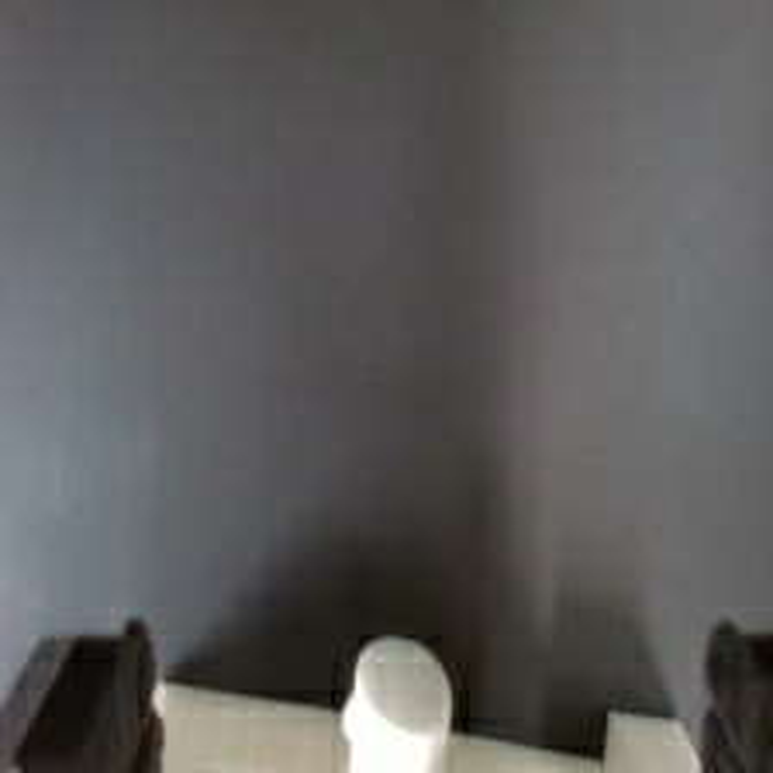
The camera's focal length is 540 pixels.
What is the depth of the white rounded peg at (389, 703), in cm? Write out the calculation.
Actual size ≈ 2.2 cm
Edge pixels: (346, 703), (450, 703)
Apparent size = 450 − 346 = 104 px
Distance = focal length × actual size ÷ apparent size = 540 × 2.2 ÷ 104 = 11.4 cm
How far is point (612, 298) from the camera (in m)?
0.134
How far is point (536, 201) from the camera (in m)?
0.130
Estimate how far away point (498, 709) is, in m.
0.149
